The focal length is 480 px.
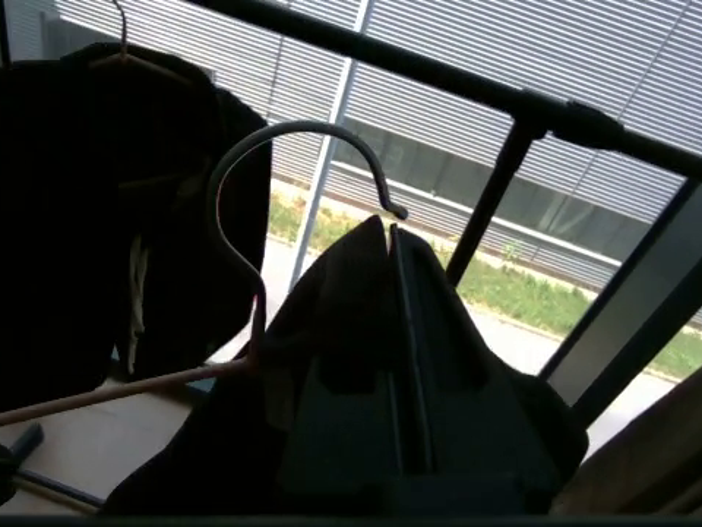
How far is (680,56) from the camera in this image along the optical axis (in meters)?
0.79

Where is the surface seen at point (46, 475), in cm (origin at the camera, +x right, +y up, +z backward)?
(-76.7, -53.2, -117.4)

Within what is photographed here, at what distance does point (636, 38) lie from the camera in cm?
78.5

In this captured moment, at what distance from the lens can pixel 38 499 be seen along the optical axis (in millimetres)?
1115

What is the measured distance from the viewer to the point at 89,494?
3.838 ft

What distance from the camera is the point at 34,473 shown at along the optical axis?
1159 millimetres

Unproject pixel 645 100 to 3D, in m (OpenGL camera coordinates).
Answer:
(0.526, 0.291, -0.832)

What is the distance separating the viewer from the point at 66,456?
1225mm

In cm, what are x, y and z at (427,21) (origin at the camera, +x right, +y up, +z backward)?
(13.8, 43.1, -83.6)

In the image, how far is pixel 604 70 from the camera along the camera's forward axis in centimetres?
82.1

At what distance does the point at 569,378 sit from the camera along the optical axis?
107.5 centimetres

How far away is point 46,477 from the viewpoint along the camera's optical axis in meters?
1.16

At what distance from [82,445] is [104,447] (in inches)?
2.15
